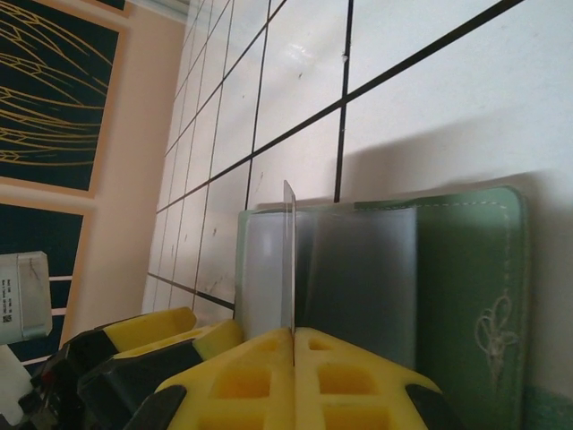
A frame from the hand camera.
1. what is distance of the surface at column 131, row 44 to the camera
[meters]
0.668 meters.
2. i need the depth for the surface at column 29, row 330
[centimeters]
16.5 centimeters.
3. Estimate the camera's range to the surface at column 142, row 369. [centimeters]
14.6 centimeters.
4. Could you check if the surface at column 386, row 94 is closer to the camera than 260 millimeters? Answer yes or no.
Yes.
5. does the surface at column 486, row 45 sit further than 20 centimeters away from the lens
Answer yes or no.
No.
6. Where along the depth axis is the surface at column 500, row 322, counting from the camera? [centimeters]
7.7 centimeters.
